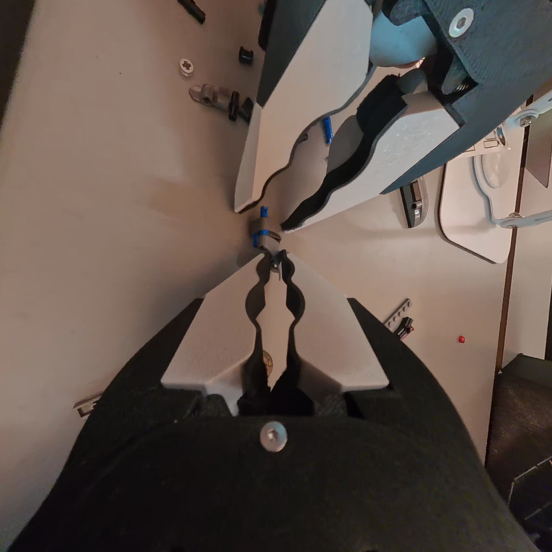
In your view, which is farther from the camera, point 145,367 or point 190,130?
point 190,130

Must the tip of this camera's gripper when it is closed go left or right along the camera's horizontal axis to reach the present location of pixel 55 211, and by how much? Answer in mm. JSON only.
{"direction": "left", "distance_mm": 107}

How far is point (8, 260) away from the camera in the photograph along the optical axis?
0.346ft

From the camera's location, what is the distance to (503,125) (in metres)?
0.298

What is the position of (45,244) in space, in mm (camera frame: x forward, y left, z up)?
(111, 110, 15)

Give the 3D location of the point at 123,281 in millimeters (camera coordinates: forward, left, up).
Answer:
(125, 83, -3)

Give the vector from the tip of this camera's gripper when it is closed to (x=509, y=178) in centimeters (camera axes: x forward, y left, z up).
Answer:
(16.1, -31.5, 11.7)

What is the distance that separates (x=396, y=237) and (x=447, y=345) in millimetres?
148

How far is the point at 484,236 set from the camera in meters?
0.292

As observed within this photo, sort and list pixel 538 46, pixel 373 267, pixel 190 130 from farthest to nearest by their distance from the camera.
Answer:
pixel 373 267 → pixel 190 130 → pixel 538 46

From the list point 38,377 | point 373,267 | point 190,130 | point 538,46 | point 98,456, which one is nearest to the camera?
point 98,456

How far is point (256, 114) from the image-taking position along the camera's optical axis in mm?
95

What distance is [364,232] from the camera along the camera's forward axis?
20.5cm

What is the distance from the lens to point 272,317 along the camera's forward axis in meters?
0.166

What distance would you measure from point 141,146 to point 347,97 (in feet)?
0.359

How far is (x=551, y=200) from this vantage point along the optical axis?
398 mm

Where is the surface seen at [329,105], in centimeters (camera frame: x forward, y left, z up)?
(9.0, -2.1, 6.6)

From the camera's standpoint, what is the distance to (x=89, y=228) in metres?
0.118

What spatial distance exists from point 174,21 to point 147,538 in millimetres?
216

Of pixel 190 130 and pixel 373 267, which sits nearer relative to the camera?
pixel 190 130

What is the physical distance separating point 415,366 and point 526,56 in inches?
4.16

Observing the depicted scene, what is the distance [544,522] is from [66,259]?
516mm

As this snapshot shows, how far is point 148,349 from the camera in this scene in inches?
2.86

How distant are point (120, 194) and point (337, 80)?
11.6 centimetres

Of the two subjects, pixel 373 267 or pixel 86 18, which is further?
pixel 373 267

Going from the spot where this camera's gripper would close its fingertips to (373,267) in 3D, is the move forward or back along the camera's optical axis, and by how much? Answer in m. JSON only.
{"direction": "forward", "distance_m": 0.058}

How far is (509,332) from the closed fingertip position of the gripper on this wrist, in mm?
399
